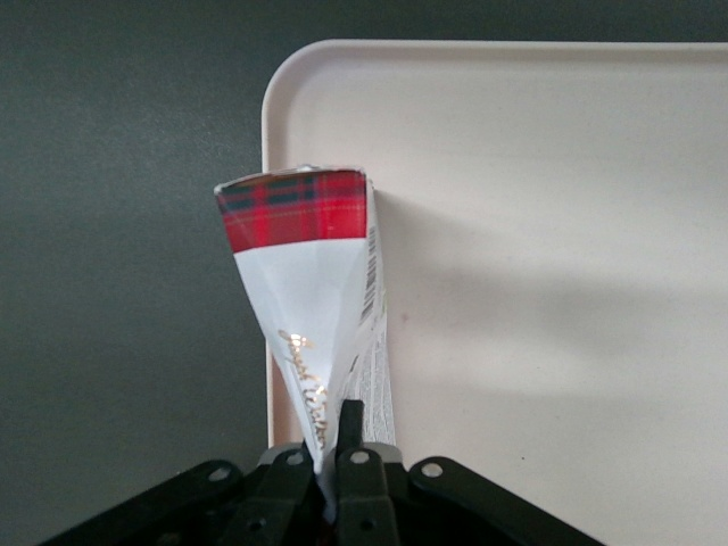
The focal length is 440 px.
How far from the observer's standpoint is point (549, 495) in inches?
9.35

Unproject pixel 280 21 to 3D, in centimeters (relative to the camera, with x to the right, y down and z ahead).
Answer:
(-4.2, -12.3, 21.0)

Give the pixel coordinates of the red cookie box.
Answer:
[313, 290]

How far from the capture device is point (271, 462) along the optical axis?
122mm

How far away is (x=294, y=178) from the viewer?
12.7 cm

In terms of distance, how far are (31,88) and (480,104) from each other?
0.221 m

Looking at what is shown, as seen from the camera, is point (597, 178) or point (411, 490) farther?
point (597, 178)

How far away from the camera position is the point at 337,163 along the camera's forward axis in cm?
21.7

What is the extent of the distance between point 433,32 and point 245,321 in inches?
6.71

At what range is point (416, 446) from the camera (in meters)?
0.236

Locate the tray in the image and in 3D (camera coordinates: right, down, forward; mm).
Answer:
(546, 228), at (89, -25, 218)

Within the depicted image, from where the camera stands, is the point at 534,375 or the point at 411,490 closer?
the point at 411,490

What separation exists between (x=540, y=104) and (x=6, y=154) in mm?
267

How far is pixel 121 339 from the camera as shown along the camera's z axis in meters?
0.235

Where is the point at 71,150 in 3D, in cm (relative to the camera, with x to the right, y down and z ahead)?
(-15.0, -6.5, 22.1)

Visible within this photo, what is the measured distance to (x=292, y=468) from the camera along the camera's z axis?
0.368 ft

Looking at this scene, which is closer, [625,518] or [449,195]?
[449,195]

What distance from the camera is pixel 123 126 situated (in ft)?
0.718

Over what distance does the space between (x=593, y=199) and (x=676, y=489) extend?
0.533 feet
